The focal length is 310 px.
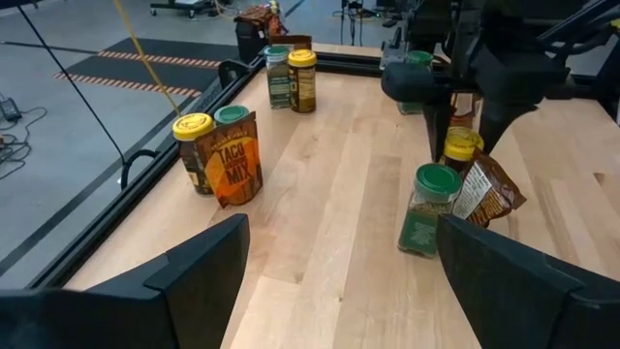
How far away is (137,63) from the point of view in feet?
9.237

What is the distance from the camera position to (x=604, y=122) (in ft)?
1.857

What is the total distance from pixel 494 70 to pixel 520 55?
0.026 meters

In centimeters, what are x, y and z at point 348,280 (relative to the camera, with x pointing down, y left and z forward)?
(11.2, -3.9, 34.3)

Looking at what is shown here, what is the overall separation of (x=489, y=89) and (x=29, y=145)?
8.343 feet

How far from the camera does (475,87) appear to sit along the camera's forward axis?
314mm

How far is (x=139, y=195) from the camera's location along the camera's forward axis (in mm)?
434

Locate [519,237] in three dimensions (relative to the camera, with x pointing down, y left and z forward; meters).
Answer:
(0.073, -0.254, 0.382)

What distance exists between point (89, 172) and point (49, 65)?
1.850 m

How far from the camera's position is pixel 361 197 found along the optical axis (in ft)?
1.432

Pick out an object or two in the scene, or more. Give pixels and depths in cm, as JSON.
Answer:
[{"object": "separate green-lidded jar", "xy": [425, 209], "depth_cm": 31.4}]

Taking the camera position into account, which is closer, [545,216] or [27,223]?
[545,216]

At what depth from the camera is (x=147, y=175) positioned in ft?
1.480

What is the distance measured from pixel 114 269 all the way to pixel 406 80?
37.7cm

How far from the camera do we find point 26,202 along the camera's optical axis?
158.2 cm

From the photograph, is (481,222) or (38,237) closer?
(481,222)

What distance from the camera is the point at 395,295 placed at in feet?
1.081

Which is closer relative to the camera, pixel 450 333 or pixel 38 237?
pixel 450 333
